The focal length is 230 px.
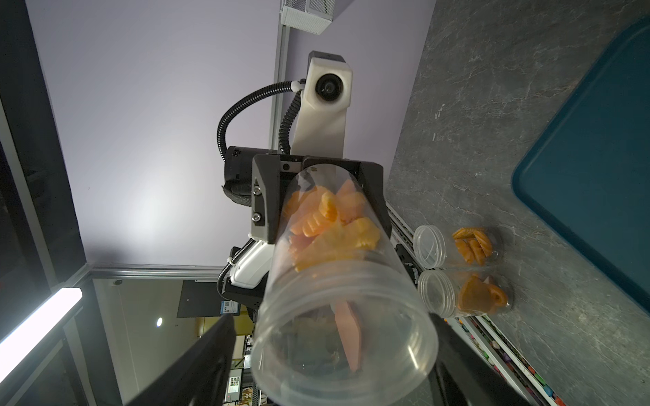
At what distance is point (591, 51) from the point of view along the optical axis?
276mm

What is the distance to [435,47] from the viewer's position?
56.6 cm

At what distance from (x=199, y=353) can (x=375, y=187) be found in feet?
0.474

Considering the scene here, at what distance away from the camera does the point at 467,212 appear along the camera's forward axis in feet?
1.461

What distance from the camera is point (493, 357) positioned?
0.381m

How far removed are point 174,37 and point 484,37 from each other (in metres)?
0.688

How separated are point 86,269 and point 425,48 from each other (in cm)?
117.7

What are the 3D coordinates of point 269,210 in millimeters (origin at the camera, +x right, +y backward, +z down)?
(-36, -154, 5)

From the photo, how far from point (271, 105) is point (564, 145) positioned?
61.2cm

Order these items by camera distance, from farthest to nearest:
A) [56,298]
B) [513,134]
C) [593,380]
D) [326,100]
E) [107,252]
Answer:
[107,252], [56,298], [513,134], [593,380], [326,100]

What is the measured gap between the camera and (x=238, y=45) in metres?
0.585

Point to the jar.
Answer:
(339,318)

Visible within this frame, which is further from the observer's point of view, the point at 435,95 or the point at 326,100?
the point at 435,95

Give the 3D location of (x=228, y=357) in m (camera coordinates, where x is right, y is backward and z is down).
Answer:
(-0.038, -0.094, 0.058)

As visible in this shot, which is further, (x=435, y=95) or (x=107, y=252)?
(x=107, y=252)

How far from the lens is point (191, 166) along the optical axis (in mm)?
678

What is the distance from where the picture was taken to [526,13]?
1.166 feet

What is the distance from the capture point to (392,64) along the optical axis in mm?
643
